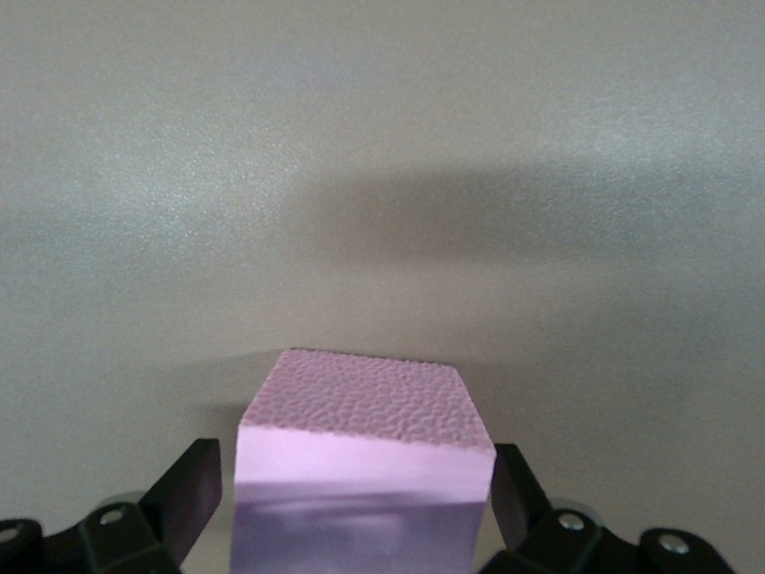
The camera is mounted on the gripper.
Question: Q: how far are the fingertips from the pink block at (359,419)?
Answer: Something like 58 millimetres.

